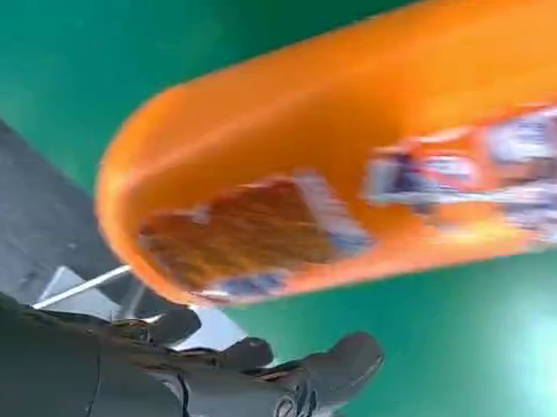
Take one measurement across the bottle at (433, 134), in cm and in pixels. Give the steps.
Actual size ≈ 7.6 cm
Edge pixels: (411, 5), (456, 263)
Apparent size = sqrt((456 - 411)^2 + (263 - 5)^2) = 262 px
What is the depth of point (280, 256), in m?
0.166
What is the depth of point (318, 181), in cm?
14.2
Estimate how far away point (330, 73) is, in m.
0.136
